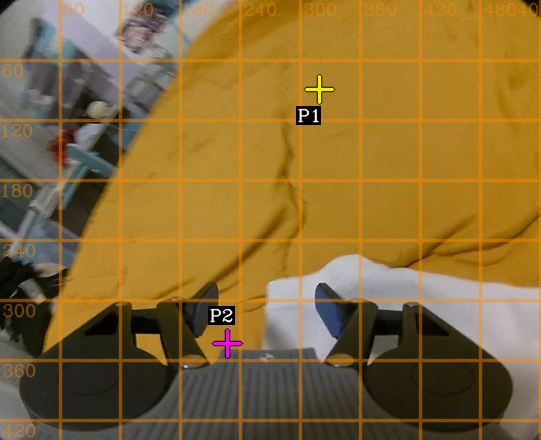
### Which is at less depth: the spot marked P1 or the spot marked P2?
the spot marked P2

